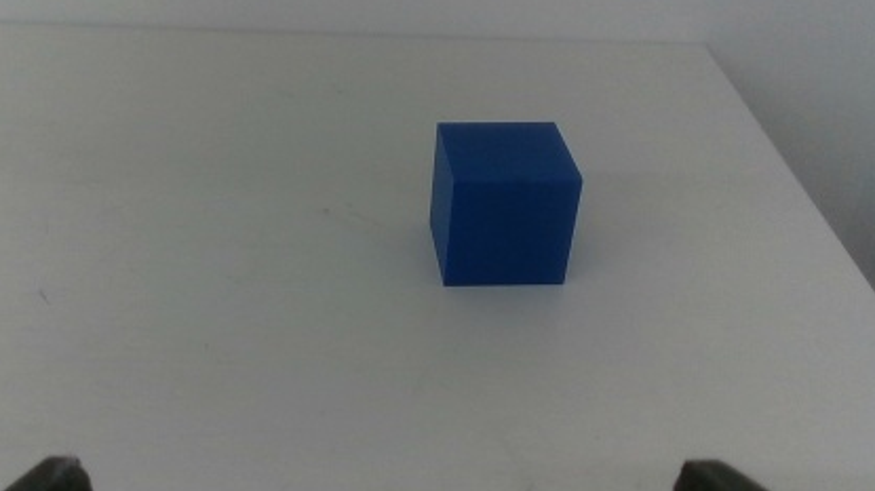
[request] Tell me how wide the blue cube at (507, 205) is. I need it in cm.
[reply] 6.2 centimeters
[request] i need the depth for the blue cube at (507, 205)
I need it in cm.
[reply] 37.7 centimeters
